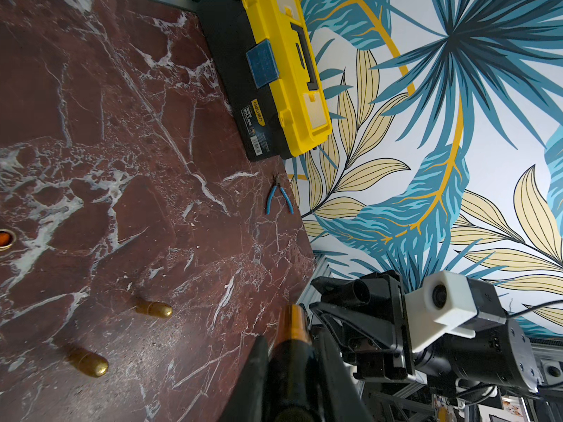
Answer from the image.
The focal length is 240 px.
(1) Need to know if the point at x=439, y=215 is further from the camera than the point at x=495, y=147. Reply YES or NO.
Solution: YES
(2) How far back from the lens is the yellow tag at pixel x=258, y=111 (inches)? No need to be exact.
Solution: Depth: 21 inches.
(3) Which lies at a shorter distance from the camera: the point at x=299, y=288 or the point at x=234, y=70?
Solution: Looks like the point at x=234, y=70.
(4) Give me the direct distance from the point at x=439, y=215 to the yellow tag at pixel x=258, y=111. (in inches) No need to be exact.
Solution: roughly 21 inches
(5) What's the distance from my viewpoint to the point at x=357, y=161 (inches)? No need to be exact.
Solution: Maybe 26 inches.
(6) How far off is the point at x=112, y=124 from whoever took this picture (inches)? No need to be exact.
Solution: Somewhere near 14 inches.
